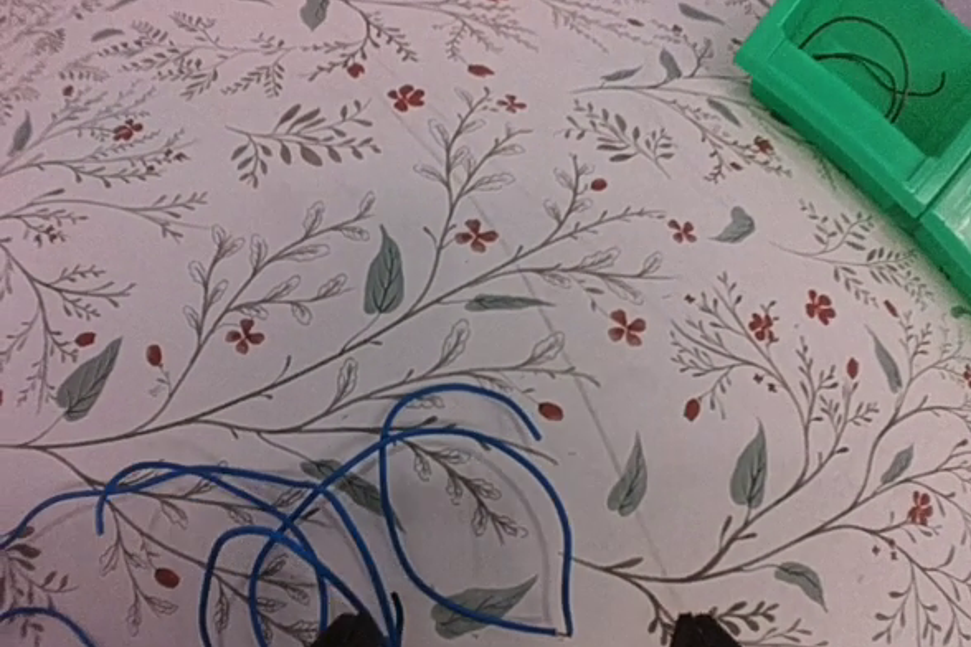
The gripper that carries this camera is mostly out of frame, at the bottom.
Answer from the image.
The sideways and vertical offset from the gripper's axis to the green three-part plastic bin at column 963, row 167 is 20.7 centimetres to the right and 8.3 centimetres up.
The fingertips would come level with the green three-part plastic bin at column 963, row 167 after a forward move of 15.7 centimetres.
